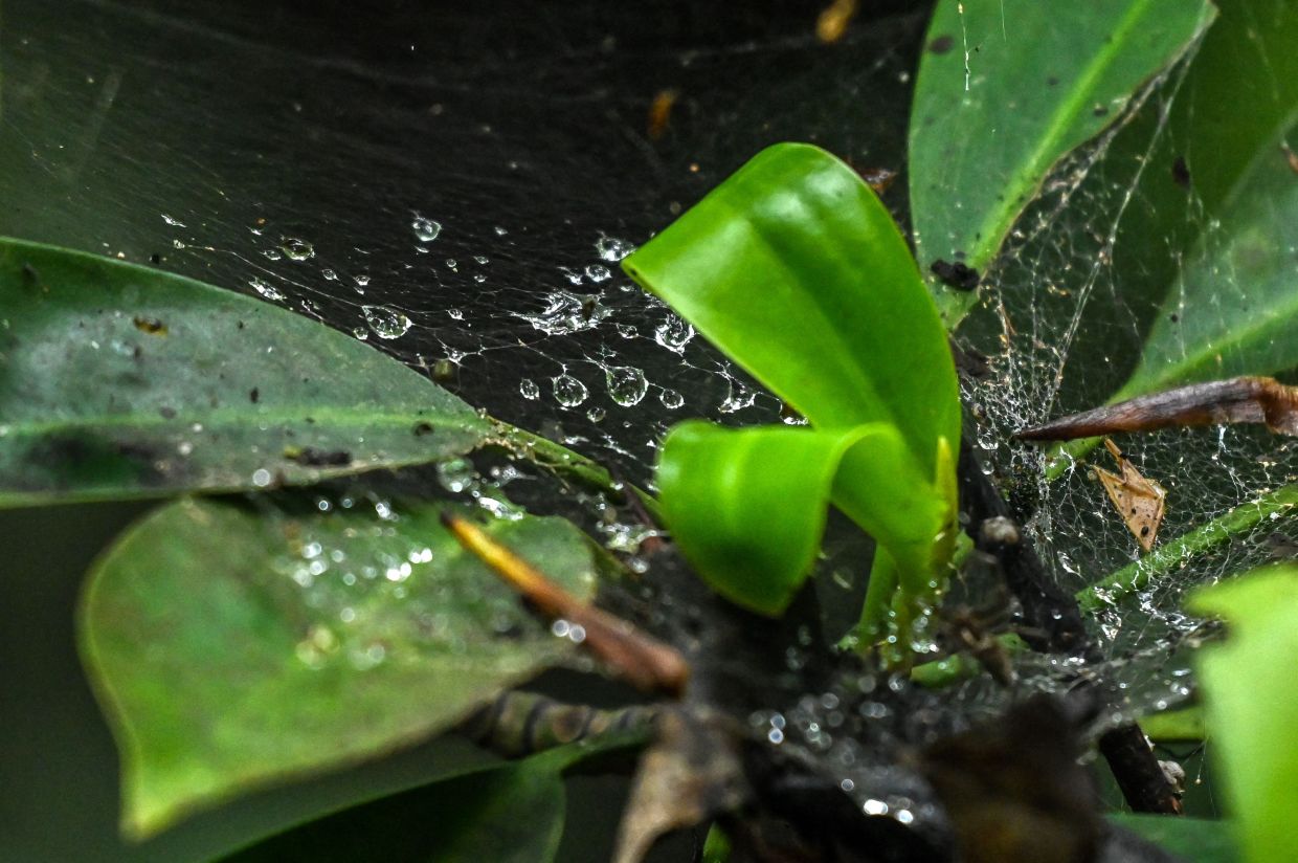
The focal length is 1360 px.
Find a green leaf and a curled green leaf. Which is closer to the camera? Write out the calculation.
Green leaf: at (298, 640), depth ≈ 12.8 cm
Curled green leaf: at (811, 297), depth ≈ 16.9 cm
Compare the depths: 12.8 < 16.9
Closer to the camera: green leaf
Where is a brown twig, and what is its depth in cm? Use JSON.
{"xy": [592, 619], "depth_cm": 13.3}
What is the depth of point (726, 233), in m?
0.166
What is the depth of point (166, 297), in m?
0.175
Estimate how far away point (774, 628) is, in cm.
15.2
